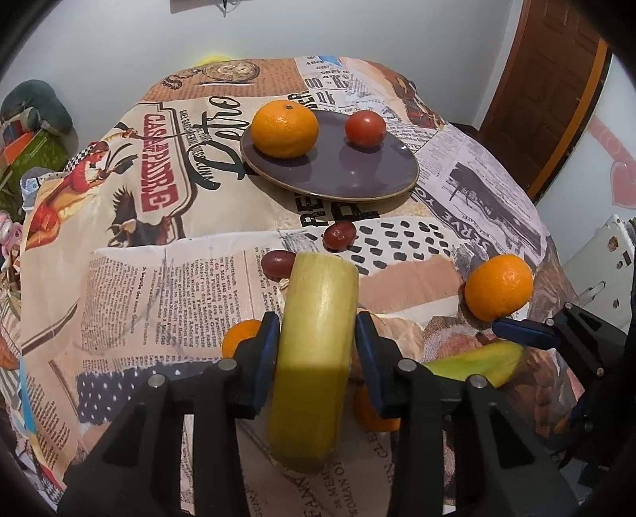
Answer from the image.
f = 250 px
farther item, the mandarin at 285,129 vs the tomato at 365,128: the tomato
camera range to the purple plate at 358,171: 24 centimeters
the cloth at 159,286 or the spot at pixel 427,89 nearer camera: the cloth at 159,286
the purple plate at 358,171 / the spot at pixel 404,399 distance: 22 centimeters
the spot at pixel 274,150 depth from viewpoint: 21 centimeters
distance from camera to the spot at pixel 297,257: 12 centimeters
